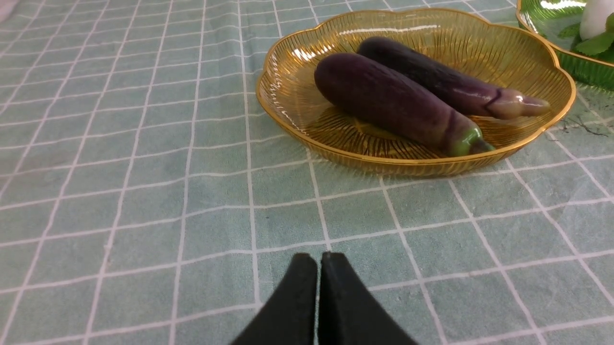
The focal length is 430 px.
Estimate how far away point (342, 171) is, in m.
0.33
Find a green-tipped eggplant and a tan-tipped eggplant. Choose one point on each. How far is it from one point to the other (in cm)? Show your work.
Green-tipped eggplant: pixel (393, 103), depth ≈ 33.3 cm
Tan-tipped eggplant: pixel (441, 78), depth ≈ 35.1 cm
Offset in the image plane ≈ 4.8 cm
Depth offset = 35.1 - 33.3 = 1.8 cm
Straight-line distance = sqrt(offset in the image plane^2 + depth offset^2) = sqrt(4.8^2 + 1.8^2) = 5.1 cm
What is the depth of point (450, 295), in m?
0.24
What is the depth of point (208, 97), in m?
0.42
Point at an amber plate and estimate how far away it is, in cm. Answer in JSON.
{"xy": [551, 52], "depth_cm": 36.1}
